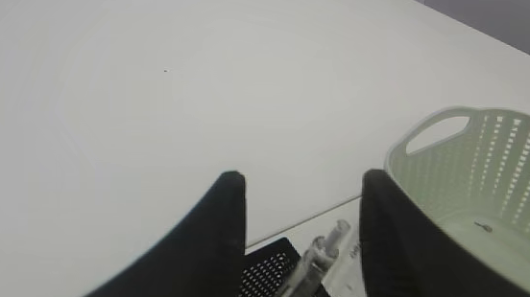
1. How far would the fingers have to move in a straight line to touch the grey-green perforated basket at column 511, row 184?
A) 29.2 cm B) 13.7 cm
A)
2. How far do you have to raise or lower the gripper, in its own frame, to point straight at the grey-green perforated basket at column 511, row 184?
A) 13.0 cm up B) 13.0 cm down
B)
